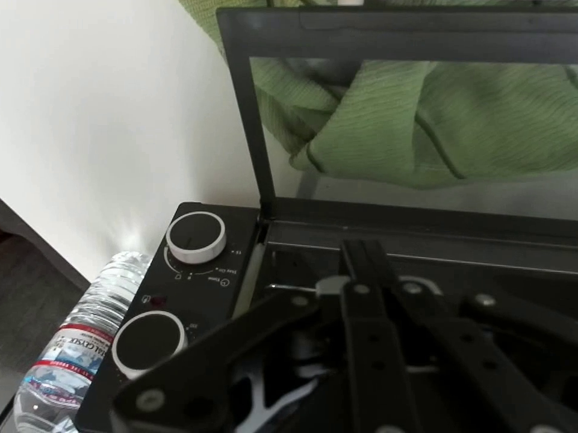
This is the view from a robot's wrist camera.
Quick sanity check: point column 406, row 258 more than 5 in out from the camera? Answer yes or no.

yes

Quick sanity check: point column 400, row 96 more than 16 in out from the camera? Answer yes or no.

no

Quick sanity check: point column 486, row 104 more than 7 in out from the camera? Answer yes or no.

yes

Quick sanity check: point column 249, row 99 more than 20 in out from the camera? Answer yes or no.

no

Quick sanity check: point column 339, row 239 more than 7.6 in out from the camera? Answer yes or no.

yes

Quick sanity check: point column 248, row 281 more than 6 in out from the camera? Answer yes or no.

yes

